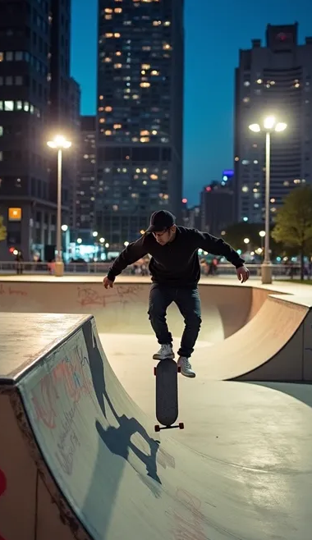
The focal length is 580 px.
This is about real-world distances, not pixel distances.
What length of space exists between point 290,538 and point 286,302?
23.7ft

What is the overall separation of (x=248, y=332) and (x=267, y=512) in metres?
8.39

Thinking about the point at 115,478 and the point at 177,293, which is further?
the point at 177,293

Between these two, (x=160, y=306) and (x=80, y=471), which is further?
(x=160, y=306)

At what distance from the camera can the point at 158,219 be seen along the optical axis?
16.9 feet

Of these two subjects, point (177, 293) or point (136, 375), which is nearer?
point (177, 293)

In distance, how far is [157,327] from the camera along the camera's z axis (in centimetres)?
566

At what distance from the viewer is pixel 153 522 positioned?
305 cm

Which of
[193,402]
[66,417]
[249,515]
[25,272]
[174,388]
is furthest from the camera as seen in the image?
[25,272]

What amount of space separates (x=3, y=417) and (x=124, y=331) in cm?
1479

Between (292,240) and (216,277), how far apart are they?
27.1 feet

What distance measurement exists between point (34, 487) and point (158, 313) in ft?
10.6

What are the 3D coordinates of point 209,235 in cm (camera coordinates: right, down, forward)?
(50, -31, 535)

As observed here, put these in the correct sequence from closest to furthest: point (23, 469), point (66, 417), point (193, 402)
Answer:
point (23, 469) → point (66, 417) → point (193, 402)

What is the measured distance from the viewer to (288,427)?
21.0 feet

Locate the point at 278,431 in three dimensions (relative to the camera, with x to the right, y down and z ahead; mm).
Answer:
(1328, 1746, 6210)

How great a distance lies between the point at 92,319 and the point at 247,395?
300 centimetres

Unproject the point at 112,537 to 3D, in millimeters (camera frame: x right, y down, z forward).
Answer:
(-195, 1211, 2598)

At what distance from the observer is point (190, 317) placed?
5.65 m

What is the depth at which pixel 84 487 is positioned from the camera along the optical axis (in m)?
2.80

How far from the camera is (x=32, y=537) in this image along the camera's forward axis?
2462 mm

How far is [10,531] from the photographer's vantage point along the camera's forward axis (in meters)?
2.48

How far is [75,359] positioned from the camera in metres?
4.20
